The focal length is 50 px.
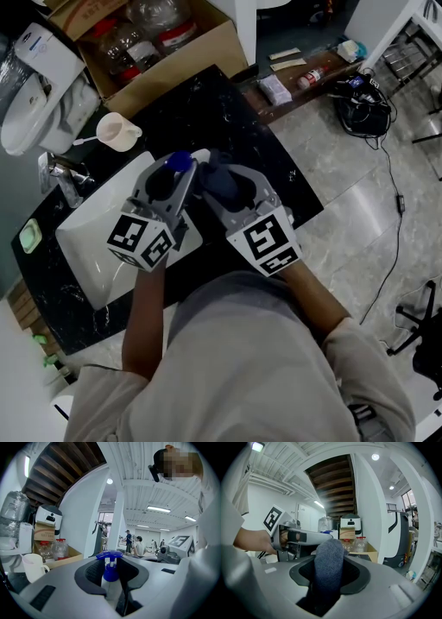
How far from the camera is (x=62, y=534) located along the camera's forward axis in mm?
871

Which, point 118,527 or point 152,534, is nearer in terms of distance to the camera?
point 118,527

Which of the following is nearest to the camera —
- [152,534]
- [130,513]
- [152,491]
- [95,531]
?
[95,531]

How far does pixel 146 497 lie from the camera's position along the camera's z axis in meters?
1.713

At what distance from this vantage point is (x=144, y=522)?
12.394 ft

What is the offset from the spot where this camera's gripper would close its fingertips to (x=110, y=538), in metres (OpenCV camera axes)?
(-0.014, 0.171, 1.316)

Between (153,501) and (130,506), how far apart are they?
3.882ft

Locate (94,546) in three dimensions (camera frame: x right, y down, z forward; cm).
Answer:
(-37.7, 39.3, 116.2)

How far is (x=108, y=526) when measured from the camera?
14.424 ft

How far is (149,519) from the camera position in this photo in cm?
334.1

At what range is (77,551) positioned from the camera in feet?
2.111

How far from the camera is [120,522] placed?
4.918 feet

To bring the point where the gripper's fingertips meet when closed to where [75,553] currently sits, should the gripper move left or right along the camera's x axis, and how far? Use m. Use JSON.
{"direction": "left", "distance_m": 0.528}

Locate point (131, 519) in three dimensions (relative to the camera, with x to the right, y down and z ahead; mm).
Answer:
(1661, -913, 4025)

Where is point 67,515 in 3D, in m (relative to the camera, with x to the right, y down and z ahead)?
(-0.955, -0.332, 0.933)

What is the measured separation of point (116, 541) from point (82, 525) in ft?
3.144

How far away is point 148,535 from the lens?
368.4cm

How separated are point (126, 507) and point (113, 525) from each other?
208.1 centimetres

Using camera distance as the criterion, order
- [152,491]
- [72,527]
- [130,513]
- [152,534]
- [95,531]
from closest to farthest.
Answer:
[72,527] → [95,531] → [152,491] → [130,513] → [152,534]

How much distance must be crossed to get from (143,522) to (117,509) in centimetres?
336.8

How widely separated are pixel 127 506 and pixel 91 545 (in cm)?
276.1

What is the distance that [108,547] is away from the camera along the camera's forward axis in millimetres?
1387

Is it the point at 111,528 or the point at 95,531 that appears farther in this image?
the point at 111,528

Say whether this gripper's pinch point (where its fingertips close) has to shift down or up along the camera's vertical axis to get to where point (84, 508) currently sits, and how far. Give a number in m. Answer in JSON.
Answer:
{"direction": "up", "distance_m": 0.411}

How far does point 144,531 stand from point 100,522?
3844mm

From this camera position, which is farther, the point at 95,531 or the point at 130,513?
the point at 130,513

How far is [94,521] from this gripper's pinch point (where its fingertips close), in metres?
0.703
